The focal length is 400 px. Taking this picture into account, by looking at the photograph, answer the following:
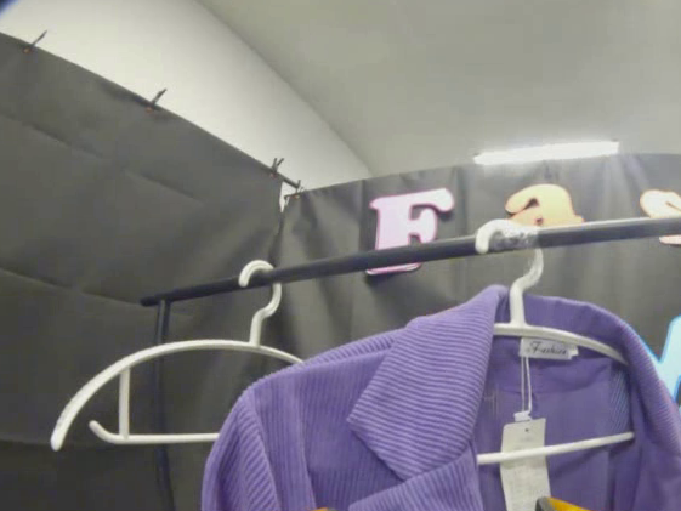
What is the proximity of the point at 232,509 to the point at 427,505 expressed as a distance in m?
0.108

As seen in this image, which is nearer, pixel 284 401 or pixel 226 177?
pixel 284 401

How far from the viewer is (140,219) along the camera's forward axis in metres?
1.030

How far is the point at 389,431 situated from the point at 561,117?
2.924 m

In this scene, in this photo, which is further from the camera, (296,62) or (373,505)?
(296,62)

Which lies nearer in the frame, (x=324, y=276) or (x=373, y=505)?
(x=373, y=505)

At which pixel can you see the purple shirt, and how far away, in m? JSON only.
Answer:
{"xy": [426, 500], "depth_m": 0.150}

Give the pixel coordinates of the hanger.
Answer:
[554,336]

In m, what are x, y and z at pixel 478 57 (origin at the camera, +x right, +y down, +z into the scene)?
(0.762, -1.454, 2.041)

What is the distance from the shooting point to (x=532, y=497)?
196 mm

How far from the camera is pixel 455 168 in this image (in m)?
1.318

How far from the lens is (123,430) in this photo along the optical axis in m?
0.242

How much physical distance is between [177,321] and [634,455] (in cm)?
108.3

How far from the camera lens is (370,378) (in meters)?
0.209

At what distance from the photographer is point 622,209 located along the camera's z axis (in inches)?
34.11

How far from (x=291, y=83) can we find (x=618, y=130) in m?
2.383

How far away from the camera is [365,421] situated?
18.7cm

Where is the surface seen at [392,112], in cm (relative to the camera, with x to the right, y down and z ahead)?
(32.5, -119.9, 265.6)

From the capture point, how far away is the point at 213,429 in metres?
0.957
